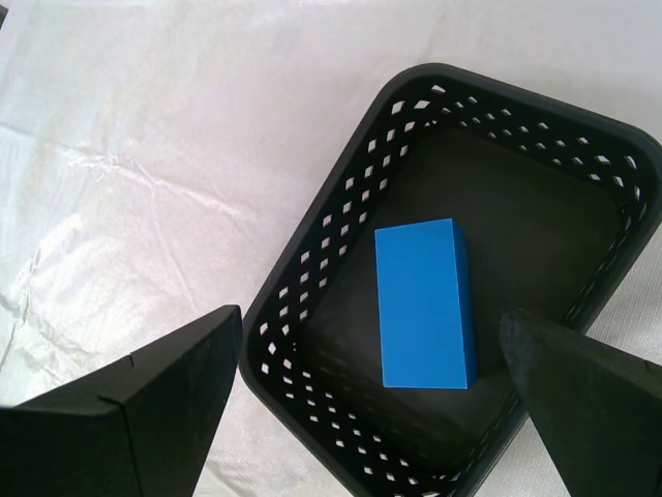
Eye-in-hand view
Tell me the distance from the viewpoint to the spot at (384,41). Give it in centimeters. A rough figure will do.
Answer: 28
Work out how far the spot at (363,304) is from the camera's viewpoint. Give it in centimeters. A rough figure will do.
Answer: 26
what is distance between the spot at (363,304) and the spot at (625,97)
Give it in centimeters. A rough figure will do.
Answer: 18
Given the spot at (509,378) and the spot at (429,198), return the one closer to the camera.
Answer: spot at (509,378)
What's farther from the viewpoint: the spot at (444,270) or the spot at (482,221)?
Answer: spot at (482,221)
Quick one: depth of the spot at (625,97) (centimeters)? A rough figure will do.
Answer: 21
